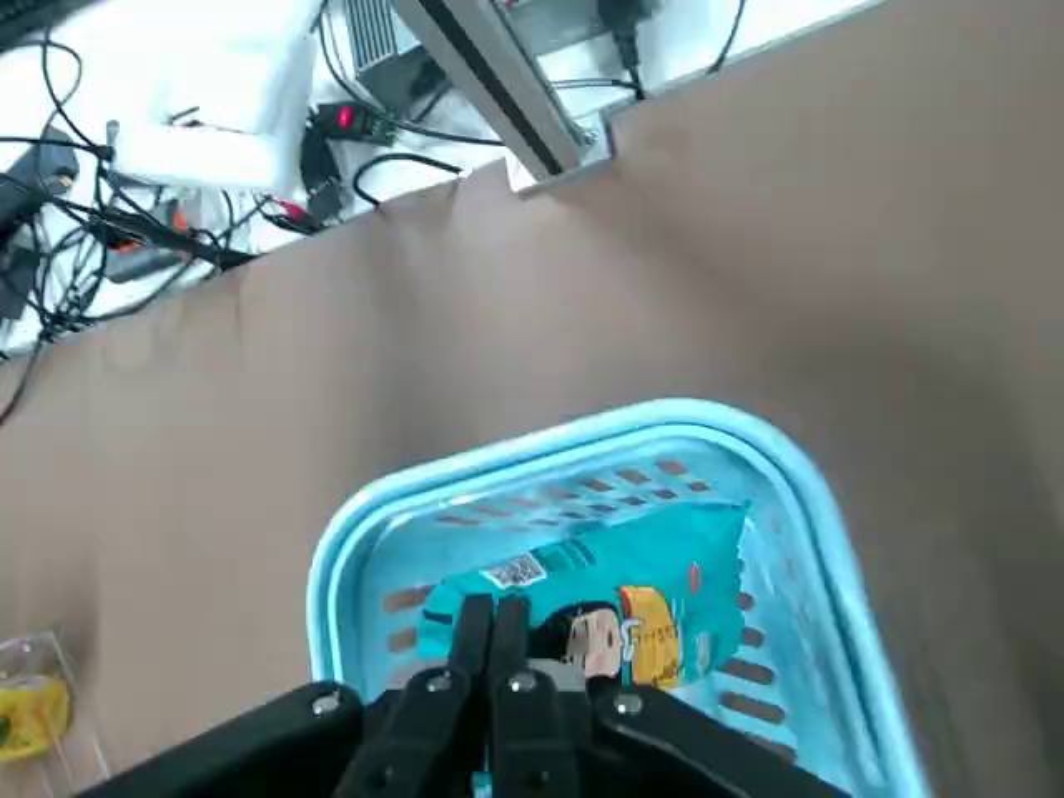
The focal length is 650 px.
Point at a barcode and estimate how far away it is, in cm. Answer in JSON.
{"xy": [522, 569], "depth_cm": 16.8}
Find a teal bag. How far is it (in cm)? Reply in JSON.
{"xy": [634, 599], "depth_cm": 16.6}
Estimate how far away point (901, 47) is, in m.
0.406
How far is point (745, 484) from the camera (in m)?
0.255
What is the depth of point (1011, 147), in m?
0.374
